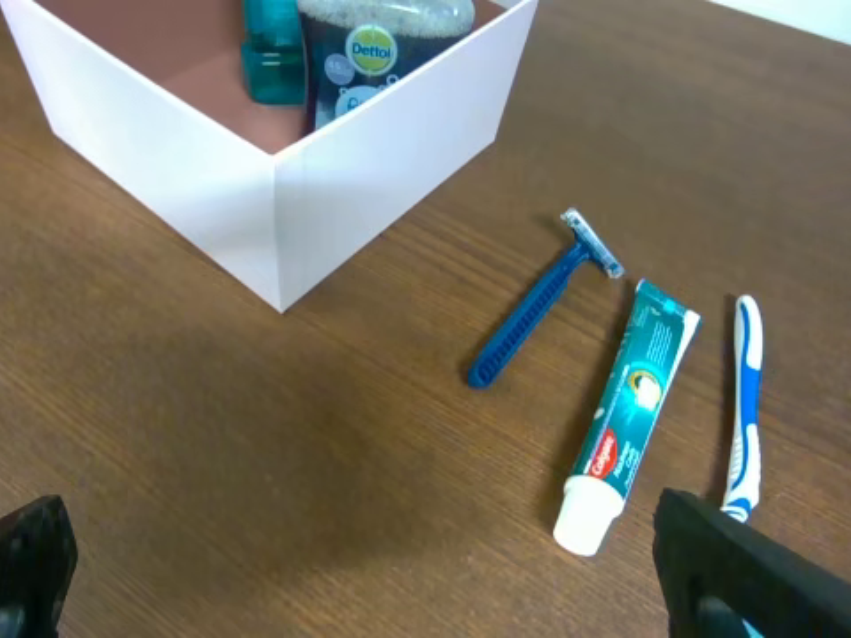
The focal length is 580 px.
Robot self-check: advance 0.6 metres in gripper direction; still short of the translucent teal plastic bottle at 273,45?

No

How far should the end effector advance along its axis to be level with the razor at 589,248?

0.221 metres.

To grab the translucent teal plastic bottle at 273,45, do I steer left or right?

From what I can see, left.

In the left-right direction, how far is the razor at 589,248 from the fingers?

From here, 0.126 metres to the right.

